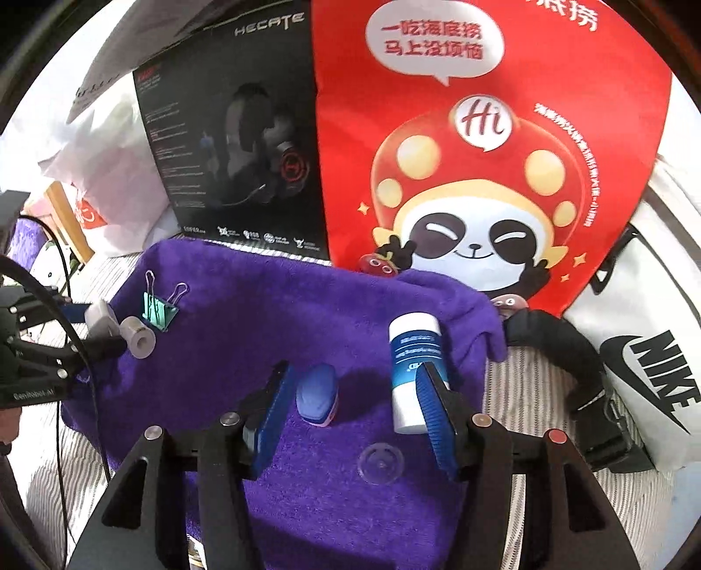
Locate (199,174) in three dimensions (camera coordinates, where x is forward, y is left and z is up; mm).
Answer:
(214, 155, 122)

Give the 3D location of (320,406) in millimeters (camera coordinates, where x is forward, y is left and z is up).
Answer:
(140, 20, -60)

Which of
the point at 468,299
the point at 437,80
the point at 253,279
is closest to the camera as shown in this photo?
the point at 437,80

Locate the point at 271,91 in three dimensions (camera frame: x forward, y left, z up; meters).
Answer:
(0.142, 0.060, 0.145)

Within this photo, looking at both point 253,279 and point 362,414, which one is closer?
point 362,414

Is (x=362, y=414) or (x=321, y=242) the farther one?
(x=321, y=242)

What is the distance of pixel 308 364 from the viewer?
0.189 meters

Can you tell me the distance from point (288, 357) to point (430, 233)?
135 millimetres

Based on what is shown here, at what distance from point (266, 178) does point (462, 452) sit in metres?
0.229

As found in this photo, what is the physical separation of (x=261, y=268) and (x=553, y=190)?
225mm

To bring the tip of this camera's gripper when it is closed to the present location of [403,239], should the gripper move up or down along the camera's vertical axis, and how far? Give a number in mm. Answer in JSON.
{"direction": "up", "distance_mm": 78}

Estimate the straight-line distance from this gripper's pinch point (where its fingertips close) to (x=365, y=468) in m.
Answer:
0.065

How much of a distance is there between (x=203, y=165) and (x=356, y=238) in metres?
0.167

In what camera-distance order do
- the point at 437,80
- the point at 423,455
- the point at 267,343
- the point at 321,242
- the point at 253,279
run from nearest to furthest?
the point at 437,80
the point at 423,455
the point at 267,343
the point at 253,279
the point at 321,242

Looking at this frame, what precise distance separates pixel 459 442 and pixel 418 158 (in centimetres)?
14.9

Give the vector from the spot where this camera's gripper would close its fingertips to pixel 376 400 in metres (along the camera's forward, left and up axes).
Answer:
(0.043, -0.013, -0.033)

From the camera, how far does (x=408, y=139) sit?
0.452ft

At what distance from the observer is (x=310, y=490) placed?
0.440 feet

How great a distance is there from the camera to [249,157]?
19.1 centimetres

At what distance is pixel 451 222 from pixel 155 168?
32.0 centimetres

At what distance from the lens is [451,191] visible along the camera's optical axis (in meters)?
0.152

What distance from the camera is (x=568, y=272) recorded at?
0.163 metres

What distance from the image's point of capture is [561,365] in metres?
0.181

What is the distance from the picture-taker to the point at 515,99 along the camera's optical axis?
0.097 metres

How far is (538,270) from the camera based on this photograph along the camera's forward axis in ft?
0.562

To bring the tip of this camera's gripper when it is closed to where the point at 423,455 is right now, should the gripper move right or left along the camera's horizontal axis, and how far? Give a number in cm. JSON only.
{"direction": "right", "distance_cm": 4.2}

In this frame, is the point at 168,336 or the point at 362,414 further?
the point at 168,336
